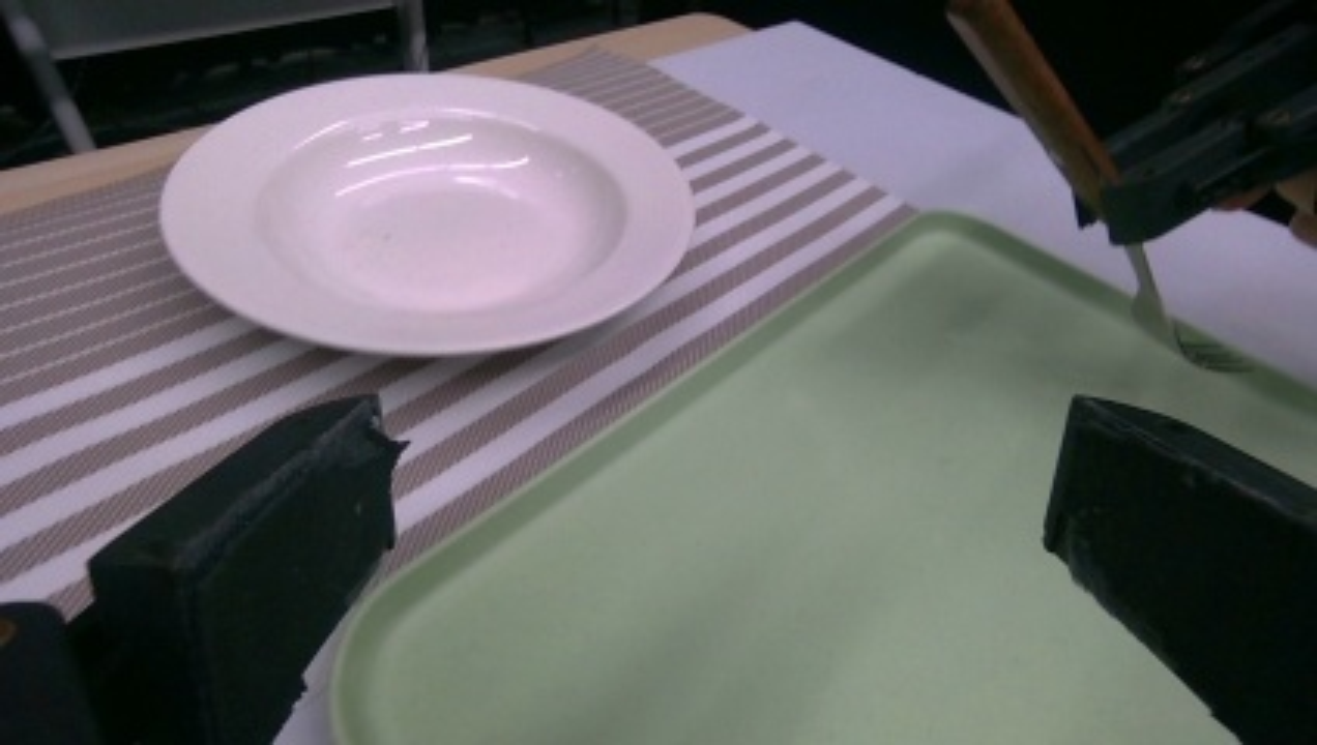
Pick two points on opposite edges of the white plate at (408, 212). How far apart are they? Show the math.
Actual size ≈ 20.3 cm
Edges: (163, 215), (691, 215)
Apparent size = 691 − 163 = 528 px
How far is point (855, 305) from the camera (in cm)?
31.9
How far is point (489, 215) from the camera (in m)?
0.322
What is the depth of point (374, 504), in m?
0.083
